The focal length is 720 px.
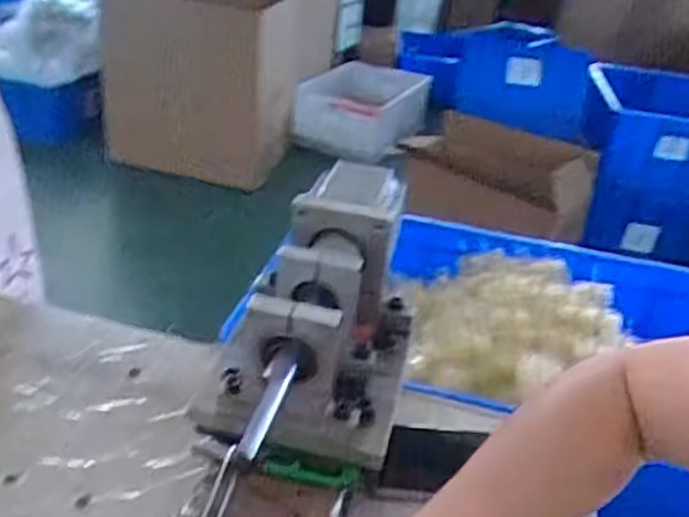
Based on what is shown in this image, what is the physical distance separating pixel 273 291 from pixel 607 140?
5.206 ft

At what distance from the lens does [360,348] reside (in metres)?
0.557

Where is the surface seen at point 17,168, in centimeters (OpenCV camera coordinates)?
(-36.0, -9.9, 78.5)

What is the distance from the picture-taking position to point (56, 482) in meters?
0.548

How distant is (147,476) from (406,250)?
544 mm

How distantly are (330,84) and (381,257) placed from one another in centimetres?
190.6

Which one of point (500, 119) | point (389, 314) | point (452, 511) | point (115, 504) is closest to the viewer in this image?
point (452, 511)

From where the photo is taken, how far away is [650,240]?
2.084 metres

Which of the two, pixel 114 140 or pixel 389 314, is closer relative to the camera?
pixel 389 314

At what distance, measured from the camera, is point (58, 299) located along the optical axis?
2563mm

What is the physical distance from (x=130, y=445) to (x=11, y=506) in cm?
9.7

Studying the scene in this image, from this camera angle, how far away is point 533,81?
6.847 feet

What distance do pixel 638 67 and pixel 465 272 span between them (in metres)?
1.715

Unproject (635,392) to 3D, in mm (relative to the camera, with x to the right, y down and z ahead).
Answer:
(162, 75, 409)

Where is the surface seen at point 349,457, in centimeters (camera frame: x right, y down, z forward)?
(0.3, 14.0, 50.8)

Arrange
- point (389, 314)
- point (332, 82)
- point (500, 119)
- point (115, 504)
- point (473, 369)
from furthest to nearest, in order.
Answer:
1. point (332, 82)
2. point (500, 119)
3. point (473, 369)
4. point (389, 314)
5. point (115, 504)

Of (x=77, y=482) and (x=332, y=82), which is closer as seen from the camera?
(x=77, y=482)

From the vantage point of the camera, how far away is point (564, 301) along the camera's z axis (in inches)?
34.07

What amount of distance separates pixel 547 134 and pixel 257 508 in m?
1.732

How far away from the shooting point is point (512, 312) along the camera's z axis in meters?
0.843

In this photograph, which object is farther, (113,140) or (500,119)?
(113,140)

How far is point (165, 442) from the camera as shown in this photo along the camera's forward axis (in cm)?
58.4

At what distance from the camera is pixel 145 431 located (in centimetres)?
60.0
